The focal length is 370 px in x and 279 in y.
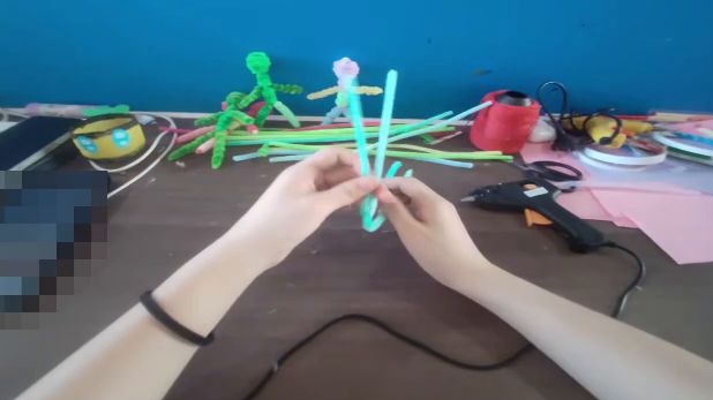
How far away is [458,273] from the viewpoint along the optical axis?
300 millimetres

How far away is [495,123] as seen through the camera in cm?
42.3

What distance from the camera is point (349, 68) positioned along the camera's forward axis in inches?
15.78

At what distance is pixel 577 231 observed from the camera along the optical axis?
356 millimetres

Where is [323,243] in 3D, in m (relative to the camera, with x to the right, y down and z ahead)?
(-0.030, 0.049, 0.357)

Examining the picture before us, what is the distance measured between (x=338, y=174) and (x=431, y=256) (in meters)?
0.11

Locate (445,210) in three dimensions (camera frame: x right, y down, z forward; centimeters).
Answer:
(7.1, 1.0, 30.8)

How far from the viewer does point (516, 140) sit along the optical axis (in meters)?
0.44

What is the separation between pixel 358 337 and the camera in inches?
11.79

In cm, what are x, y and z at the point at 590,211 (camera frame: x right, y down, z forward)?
(23.8, 1.4, 39.3)

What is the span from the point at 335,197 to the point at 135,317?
134mm

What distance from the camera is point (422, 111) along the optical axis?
4.791 feet

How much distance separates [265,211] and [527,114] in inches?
13.10

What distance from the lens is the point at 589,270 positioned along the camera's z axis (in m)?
0.35

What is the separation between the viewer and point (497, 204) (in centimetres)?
38.6
